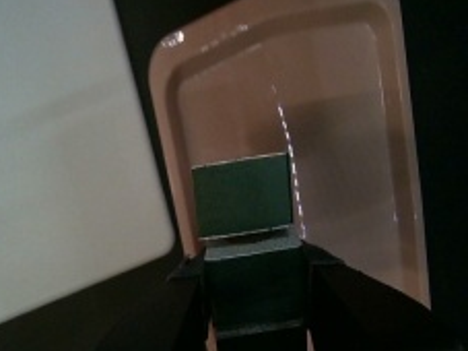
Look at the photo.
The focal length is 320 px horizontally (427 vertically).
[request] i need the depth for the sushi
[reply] around 0.117 m
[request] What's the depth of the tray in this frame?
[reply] around 0.203 m
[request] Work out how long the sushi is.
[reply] around 0.033 m
